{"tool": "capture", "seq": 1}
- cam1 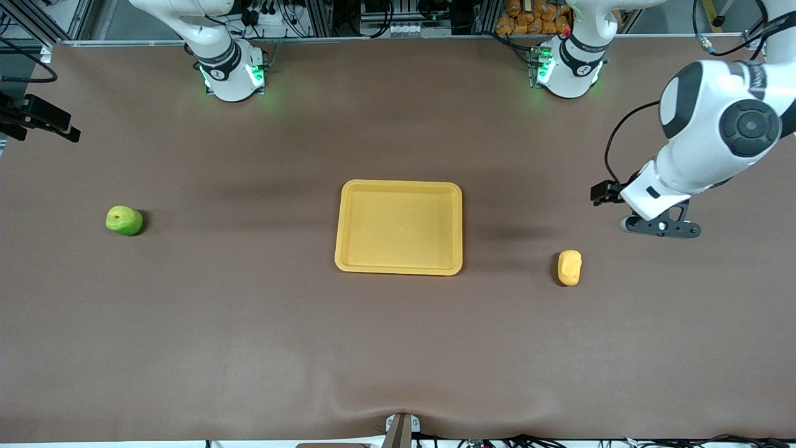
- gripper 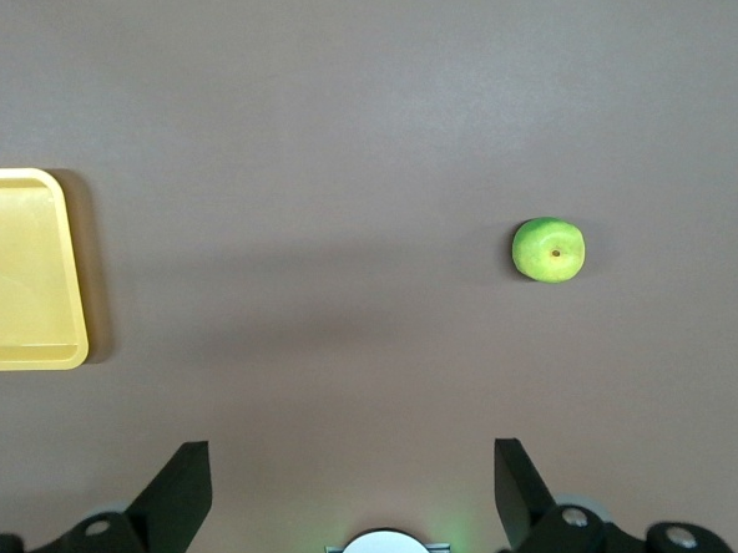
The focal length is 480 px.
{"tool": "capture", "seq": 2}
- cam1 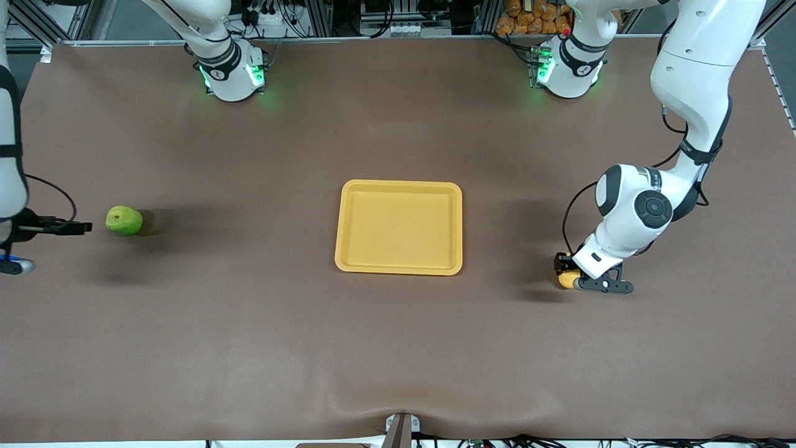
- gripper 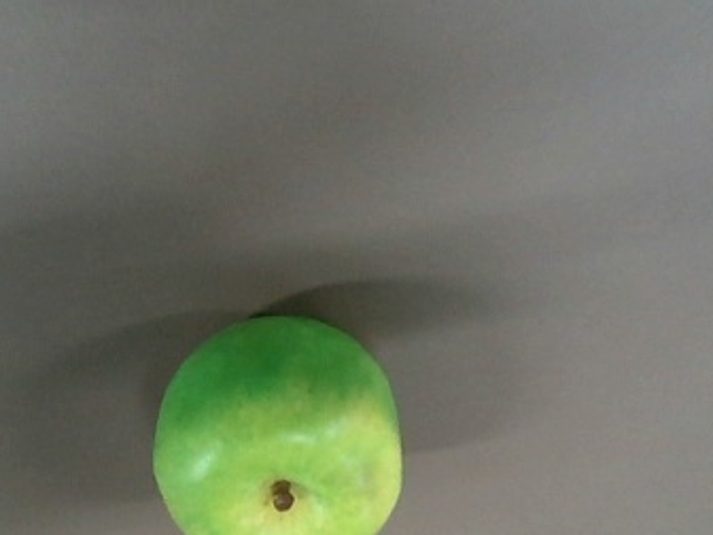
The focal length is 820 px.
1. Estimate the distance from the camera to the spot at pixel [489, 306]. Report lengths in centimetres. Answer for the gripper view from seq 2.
About 29.8 cm.
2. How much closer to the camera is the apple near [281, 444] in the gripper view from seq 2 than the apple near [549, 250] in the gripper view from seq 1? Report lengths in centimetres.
29.9 cm.
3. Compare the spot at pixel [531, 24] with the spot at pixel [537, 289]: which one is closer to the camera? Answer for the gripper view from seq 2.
The spot at pixel [531, 24].
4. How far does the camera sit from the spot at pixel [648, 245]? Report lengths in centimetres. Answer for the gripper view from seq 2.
About 28.9 cm.
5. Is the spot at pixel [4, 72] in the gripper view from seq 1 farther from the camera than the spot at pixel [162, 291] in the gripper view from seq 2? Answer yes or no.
Yes.
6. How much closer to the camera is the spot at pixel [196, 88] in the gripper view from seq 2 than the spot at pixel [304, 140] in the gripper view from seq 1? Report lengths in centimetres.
34.0 cm.
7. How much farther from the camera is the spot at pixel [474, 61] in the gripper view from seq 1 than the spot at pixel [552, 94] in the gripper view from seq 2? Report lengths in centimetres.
30.0 cm.
